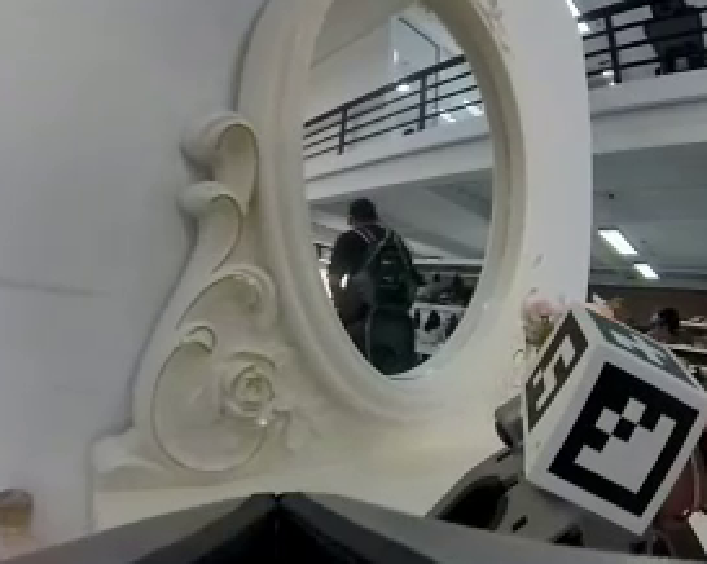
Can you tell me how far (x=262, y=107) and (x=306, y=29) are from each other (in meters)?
0.102

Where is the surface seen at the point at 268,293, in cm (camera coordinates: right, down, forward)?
(-7.5, 1.0, 34.0)

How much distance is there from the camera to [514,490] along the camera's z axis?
7.99 inches

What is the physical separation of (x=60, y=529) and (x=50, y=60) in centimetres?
41.5

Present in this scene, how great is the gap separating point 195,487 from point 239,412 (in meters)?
0.084

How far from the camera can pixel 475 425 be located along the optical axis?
624 mm

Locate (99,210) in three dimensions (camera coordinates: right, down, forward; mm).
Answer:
(-207, -63, 278)

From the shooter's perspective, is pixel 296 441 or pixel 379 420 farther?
pixel 379 420

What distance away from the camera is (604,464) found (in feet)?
0.484

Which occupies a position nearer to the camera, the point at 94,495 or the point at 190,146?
the point at 94,495

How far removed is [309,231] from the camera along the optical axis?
1.183 ft

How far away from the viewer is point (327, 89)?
1.372 feet

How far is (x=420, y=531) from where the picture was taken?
0.257 feet

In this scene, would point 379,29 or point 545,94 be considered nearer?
point 379,29

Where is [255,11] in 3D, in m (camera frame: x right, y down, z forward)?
(-0.092, -0.291, 0.364)

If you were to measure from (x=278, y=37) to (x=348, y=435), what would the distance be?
424 millimetres

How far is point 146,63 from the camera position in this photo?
0.296m

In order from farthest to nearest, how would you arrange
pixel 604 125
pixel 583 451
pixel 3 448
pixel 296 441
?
pixel 604 125
pixel 296 441
pixel 3 448
pixel 583 451

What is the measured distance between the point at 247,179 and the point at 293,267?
0.290 ft

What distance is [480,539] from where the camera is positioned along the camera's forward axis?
0.244 ft

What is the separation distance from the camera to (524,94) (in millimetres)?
683

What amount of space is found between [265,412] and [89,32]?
0.376 metres

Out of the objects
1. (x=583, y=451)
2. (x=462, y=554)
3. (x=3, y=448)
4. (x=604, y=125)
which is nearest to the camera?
(x=462, y=554)
